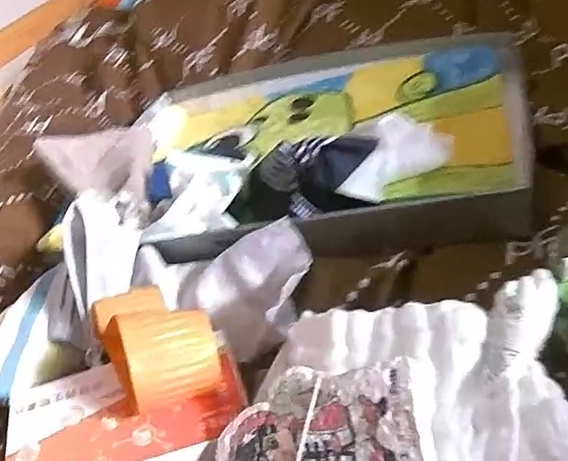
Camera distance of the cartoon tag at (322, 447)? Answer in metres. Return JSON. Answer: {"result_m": 0.212}
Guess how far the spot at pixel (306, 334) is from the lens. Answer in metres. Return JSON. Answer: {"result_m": 0.258}
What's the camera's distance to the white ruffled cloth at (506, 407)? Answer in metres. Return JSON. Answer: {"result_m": 0.193}
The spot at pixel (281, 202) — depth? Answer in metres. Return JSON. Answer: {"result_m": 0.395}
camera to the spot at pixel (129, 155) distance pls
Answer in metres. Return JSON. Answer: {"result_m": 0.508}
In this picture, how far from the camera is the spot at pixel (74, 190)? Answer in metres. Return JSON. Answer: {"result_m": 0.460}
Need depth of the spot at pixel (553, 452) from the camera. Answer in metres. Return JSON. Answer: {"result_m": 0.179}
